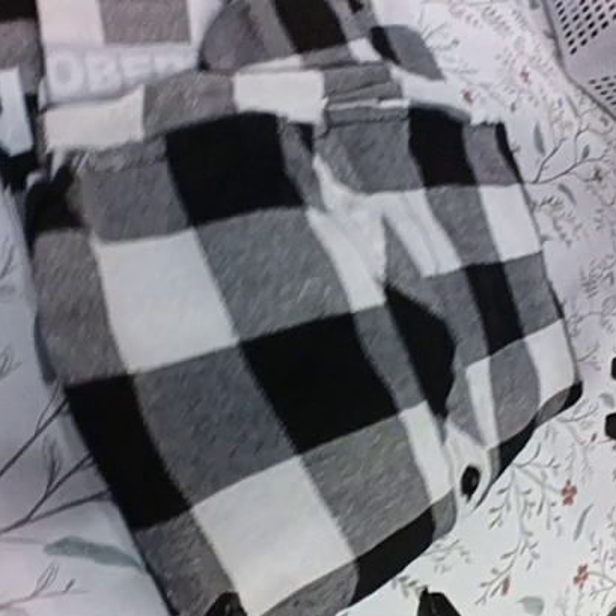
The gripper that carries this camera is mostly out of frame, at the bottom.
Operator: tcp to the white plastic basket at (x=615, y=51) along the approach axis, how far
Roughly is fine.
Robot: 331 millimetres
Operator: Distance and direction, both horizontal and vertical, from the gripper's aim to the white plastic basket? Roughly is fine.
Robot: right by 226 millimetres / up by 169 millimetres
